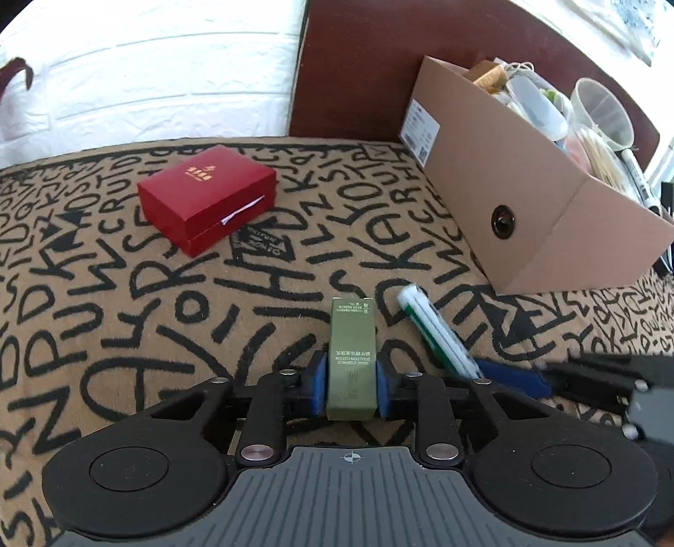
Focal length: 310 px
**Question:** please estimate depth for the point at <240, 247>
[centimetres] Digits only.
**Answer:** 20.0

